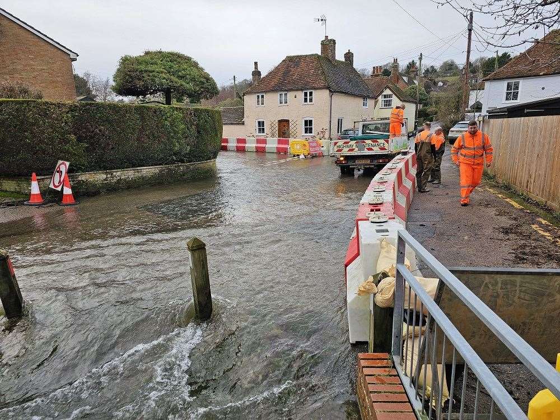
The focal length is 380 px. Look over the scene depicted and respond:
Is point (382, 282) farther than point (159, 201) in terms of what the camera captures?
No

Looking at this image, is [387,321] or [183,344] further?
[183,344]

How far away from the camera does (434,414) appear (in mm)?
2496

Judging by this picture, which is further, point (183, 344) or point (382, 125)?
point (382, 125)

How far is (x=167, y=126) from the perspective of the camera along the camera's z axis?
14.4 meters

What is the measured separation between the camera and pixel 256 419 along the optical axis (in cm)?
293

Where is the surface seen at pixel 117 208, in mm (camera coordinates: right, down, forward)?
(-4382, -38, 10273)

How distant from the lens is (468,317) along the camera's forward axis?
2752 mm

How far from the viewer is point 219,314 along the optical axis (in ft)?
14.9

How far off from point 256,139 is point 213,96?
694cm

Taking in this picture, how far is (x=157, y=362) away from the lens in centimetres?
369

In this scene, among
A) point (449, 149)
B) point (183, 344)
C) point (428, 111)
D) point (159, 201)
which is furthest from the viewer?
point (428, 111)

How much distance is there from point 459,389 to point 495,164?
39.7ft

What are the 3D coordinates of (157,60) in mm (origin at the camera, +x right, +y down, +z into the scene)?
(-6021, -7371, 18766)

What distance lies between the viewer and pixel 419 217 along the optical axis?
26.9 feet

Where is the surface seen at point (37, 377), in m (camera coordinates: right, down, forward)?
(-2.30, 1.59, 3.62)

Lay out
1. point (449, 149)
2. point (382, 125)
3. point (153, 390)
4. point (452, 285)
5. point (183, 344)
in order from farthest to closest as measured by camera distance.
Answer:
point (449, 149)
point (382, 125)
point (183, 344)
point (153, 390)
point (452, 285)

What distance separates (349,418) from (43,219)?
891cm

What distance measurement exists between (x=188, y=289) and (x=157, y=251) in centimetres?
183

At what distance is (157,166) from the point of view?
47.3 feet

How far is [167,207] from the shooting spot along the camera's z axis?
10.3 m

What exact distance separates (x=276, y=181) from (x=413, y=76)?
6775 cm

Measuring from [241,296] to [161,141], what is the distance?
35.6ft
